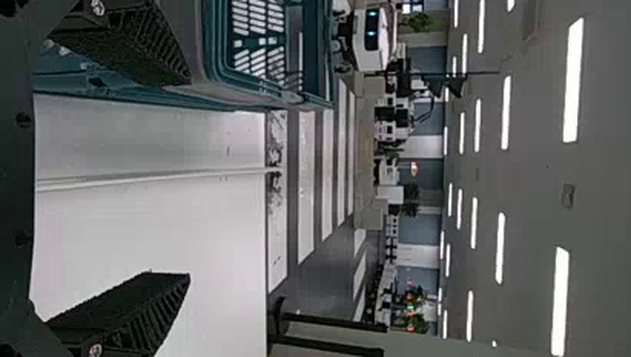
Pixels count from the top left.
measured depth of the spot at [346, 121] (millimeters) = 5596
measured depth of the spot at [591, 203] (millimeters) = 3101
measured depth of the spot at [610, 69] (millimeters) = 2894
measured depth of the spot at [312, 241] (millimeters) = 3760
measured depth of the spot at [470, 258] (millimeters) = 8204
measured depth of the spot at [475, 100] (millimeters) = 8446
